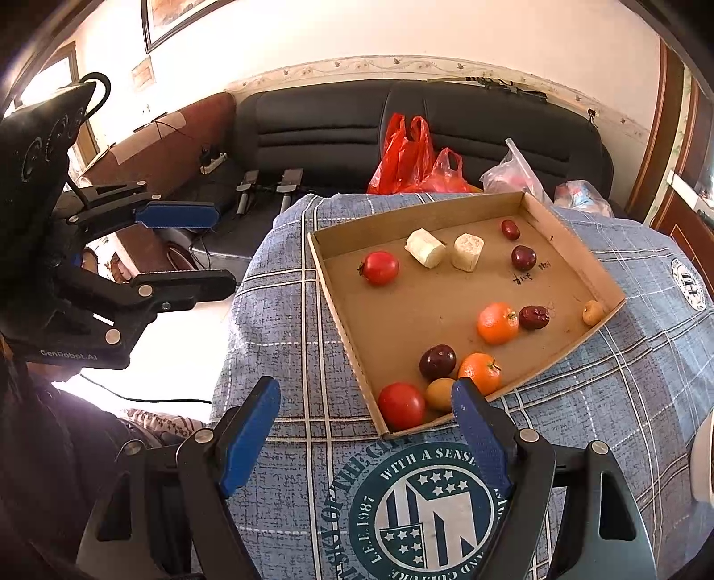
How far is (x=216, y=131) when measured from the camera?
1095 millimetres

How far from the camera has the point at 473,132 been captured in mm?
851

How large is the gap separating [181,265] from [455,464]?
53.92 inches

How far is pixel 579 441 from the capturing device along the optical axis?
0.156 metres

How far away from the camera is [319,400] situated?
7.81 inches

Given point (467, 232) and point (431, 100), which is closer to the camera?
point (467, 232)

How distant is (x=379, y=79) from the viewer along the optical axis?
3.101 ft

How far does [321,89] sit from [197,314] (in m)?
1.219

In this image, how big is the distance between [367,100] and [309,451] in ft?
3.929

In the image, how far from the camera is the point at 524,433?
7.1 cm

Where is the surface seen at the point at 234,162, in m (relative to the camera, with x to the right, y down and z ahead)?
(-0.690, -0.771, 1.194)

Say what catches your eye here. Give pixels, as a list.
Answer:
- shallow cardboard tray (339,312)

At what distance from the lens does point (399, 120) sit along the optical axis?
842 mm

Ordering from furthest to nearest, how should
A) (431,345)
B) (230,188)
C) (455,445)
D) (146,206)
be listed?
(230,188) > (431,345) > (455,445) > (146,206)

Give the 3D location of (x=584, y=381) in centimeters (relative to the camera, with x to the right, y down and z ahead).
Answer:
(20.6, 6.9, 18.8)

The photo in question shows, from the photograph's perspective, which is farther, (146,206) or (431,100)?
(431,100)

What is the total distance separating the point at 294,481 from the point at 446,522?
11.0cm

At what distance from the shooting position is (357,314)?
24.4 cm
